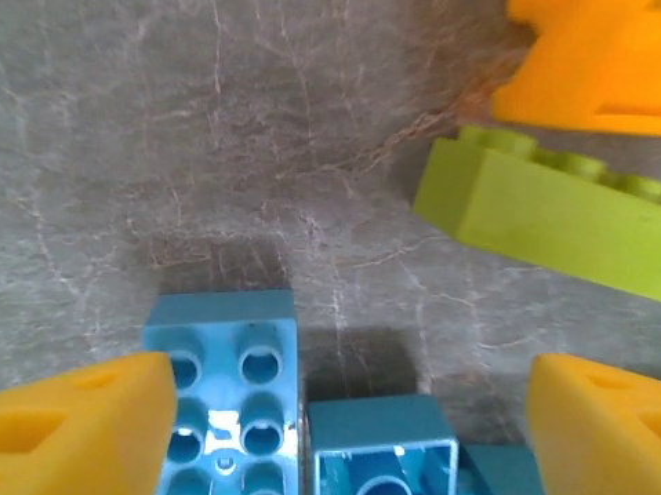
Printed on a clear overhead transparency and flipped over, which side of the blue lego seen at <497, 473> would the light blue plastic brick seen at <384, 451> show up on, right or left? Right.
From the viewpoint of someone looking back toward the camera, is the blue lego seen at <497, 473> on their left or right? Left.
